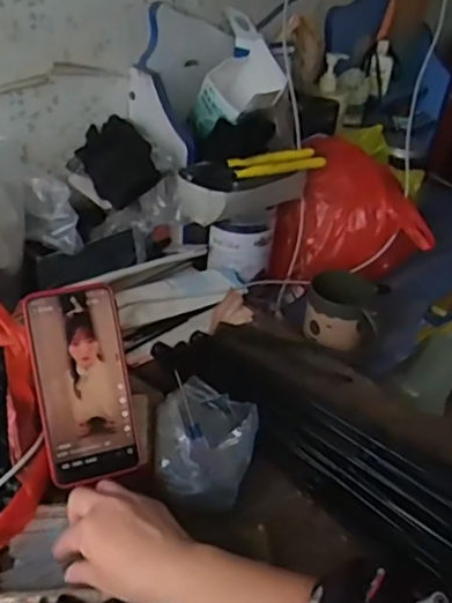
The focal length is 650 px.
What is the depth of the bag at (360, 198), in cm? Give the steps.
Opposite edges: (273, 240), (434, 240)
Actual size across the line of sight ~ 23.5 cm
Apparent size = 434 - 273 = 161 px
Distance = focal length * actual size / apparent size = 650 * 23.5 / 161 = 94.9 cm
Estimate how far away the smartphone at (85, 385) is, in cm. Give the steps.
Opposite edges: (70, 285), (104, 478)
Actual size across the line of sight ~ 16.6 cm
Apparent size = sqrt((104 - 70)**2 + (478 - 285)**2) = 196 px
Distance = focal length * actual size / apparent size = 650 * 16.6 / 196 = 55.1 cm
